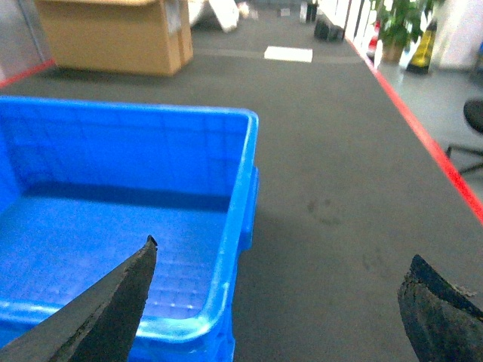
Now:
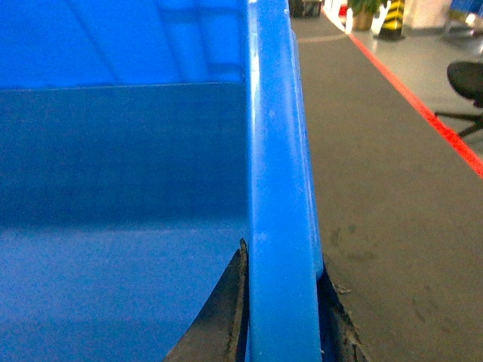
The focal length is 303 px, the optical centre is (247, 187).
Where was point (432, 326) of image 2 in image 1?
[373, 273]
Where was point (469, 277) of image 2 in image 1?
[415, 246]
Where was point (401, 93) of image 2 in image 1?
[399, 110]
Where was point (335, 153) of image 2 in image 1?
[328, 148]
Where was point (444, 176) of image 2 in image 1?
[418, 175]
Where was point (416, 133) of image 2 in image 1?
[404, 142]
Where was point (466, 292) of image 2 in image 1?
[409, 256]
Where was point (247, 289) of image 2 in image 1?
on the gripper
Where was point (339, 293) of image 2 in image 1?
on the gripper
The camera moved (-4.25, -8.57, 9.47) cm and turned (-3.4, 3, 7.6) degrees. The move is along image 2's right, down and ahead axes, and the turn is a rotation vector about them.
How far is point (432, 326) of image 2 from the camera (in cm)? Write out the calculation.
Same point in image 1: (373, 273)
Lens distortion: small
Corrected for the turn = (373, 273) rotated by (3.4, -3, -7.6) degrees = (362, 237)
Shift in y = 237 - 326 = -89 px
Pixels from centre = 237 - 187 = 50 px
Depth = (focal length * move down - pixels from centre * move ahead) / shift = (303 * (-8.57) - 50 * 9.47) / (-89) = (-2596.71 - 473.5) / (-89) = -3070.21 / (-89) = 34.5 cm
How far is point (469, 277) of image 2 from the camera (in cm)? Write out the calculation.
Same point in image 1: (415, 246)
Lens distortion: small
Corrected for the turn = (415, 246) rotated by (3.4, -3, -7.6) degrees = (399, 205)
Shift in y = 205 - 277 = -72 px
Pixels from centre = 205 - 187 = 18 px
Depth = (focal length * move down - pixels from centre * move ahead) / shift = (303 * (-8.57) - 18 * 9.47) / (-72) = (-2596.71 - 170.46) / (-72) = -2767.17 / (-72) = 38.4 cm
